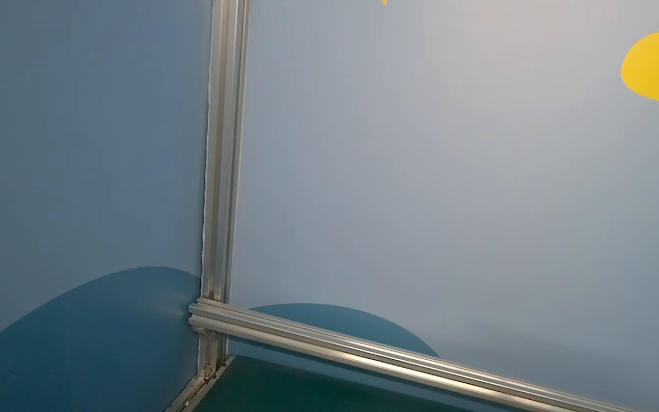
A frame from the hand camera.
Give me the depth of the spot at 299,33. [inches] about 20 inches
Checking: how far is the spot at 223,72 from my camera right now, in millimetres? about 531 millimetres
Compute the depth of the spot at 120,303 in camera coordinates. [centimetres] about 46 centimetres
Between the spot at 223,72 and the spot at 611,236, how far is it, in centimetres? about 55 centimetres
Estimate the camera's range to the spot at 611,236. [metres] about 0.46 metres
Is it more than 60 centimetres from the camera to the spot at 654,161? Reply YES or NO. NO
